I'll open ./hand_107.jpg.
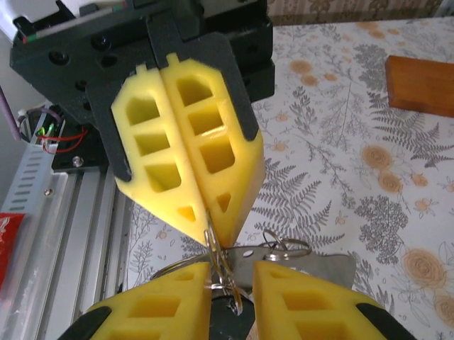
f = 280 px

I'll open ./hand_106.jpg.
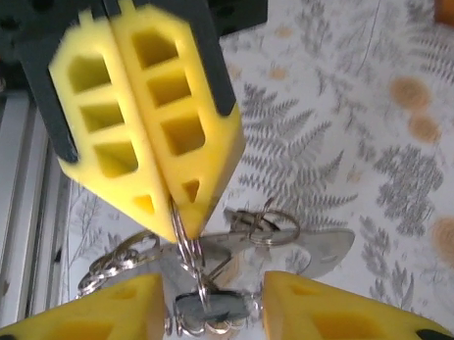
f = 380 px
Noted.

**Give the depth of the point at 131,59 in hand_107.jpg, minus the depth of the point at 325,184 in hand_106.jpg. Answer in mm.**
-229 mm.

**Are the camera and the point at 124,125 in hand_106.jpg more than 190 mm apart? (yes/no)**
No.

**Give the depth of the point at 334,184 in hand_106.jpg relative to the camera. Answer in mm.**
Around 330 mm.

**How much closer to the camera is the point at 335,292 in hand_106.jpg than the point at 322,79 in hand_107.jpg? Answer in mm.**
390 mm.

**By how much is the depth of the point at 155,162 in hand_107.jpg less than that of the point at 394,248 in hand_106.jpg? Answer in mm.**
219 mm.

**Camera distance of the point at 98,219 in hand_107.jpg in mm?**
Around 321 mm.

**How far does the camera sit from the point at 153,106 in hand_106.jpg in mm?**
Around 99 mm.

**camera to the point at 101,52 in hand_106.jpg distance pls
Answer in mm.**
Around 97 mm.

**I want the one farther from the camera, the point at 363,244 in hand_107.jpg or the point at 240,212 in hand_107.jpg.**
The point at 363,244 in hand_107.jpg.

